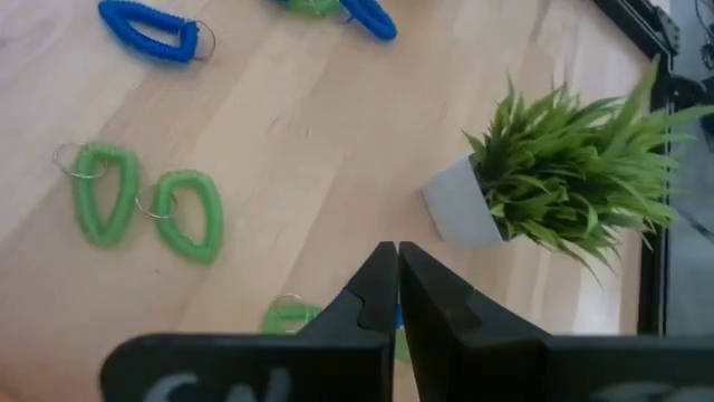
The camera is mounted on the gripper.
Please report the left/right offset of the plant from the gripper.
a. 0.104 metres to the right
b. 0.104 metres to the left
a.
Would you say the blue spring keychain at (x=184, y=31) is left or right of the gripper?
a. left
b. right
a.
Is the plant still farther away than 0.2 metres along the line the tool tip is pointing?
a. No
b. Yes
a.
For the hand to aim right at the blue spring keychain at (x=184, y=31), up or down according to its camera?
a. up
b. down
a.
How much up-down offset separates the plant from the TCP's approach line in the tool frame?
0.004 metres up
What is the projected distance from the fingertips to the blue spring keychain at (x=184, y=31) along the approach direction?
a. 0.166 metres
b. 0.348 metres
a.
